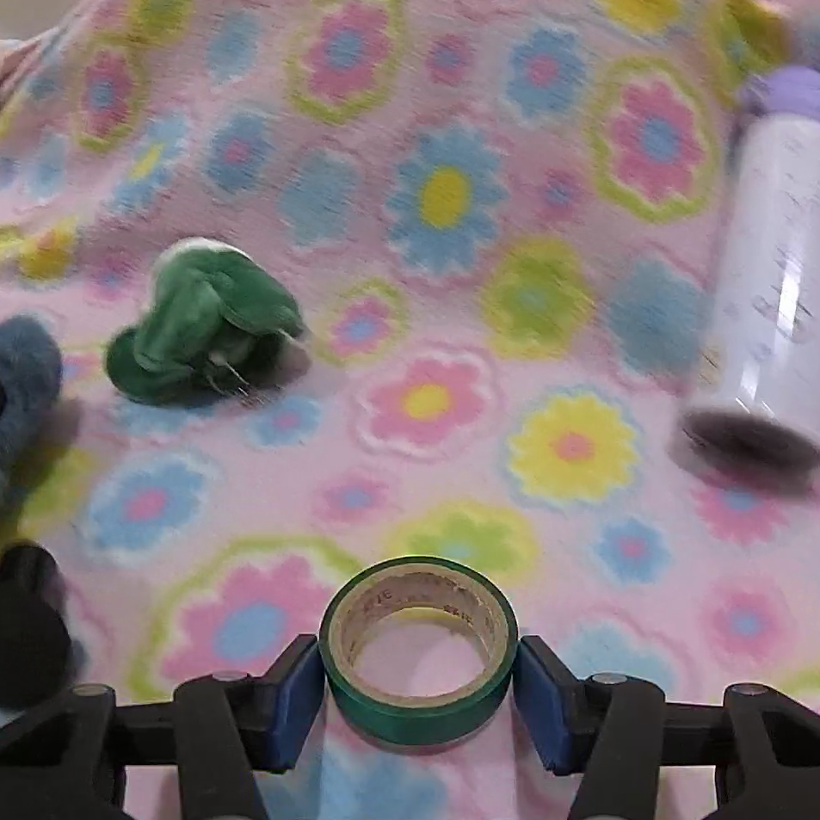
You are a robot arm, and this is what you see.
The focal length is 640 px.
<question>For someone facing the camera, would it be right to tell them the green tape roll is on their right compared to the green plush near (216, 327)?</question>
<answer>No</answer>
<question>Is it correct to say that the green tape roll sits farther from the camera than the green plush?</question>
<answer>No</answer>
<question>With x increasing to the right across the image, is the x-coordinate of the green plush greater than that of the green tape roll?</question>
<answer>No</answer>
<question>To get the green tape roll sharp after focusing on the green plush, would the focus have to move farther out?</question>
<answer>No</answer>
